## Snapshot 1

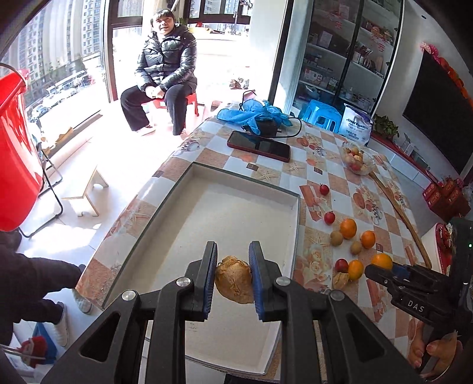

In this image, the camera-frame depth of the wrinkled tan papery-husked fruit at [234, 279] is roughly 97 mm.
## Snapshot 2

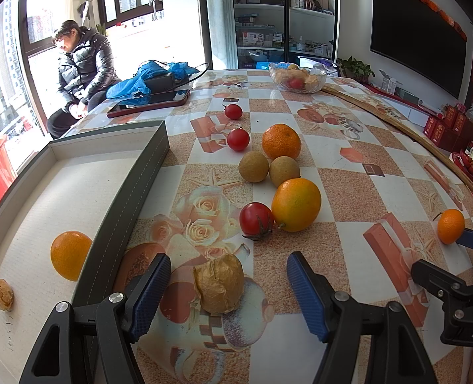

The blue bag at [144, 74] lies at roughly 359 mm from the camera.
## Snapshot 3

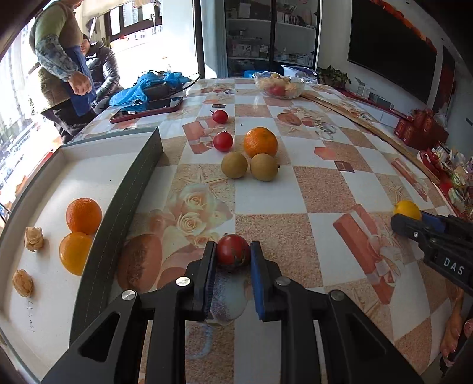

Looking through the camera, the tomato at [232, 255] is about 105 mm away.
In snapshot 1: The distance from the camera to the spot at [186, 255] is 246 mm.
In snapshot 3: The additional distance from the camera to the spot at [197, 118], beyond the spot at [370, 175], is 85 mm.
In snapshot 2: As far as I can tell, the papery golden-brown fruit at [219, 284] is 89 mm from the camera.
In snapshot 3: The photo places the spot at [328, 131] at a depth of 252 mm.
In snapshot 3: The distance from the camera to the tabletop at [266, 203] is 156 mm.
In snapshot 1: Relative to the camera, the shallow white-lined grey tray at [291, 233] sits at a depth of 280 mm.
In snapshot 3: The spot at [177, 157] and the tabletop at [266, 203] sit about 118 mm from each other.
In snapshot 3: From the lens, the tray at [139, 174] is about 153 mm away.
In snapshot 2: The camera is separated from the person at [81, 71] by 830 mm.
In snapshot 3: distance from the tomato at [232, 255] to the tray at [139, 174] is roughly 115 mm
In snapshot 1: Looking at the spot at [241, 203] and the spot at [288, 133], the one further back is the spot at [288, 133].
